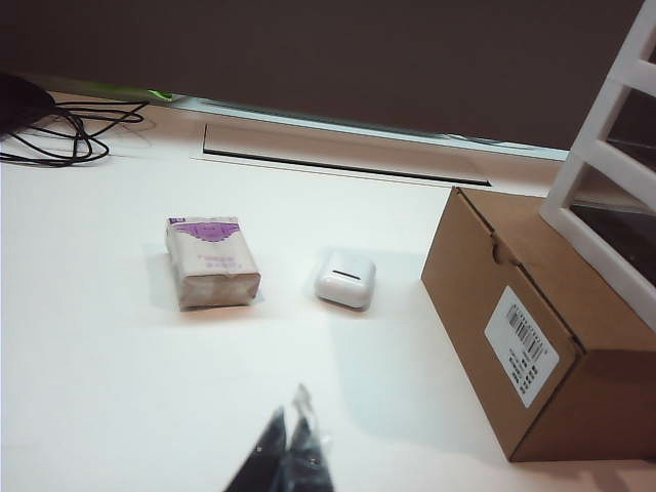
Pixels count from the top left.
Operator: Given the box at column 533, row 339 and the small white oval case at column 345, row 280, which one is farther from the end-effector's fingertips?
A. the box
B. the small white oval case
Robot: B
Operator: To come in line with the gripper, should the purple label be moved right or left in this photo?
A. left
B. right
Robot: B
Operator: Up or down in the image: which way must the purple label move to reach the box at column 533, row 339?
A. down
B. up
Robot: A
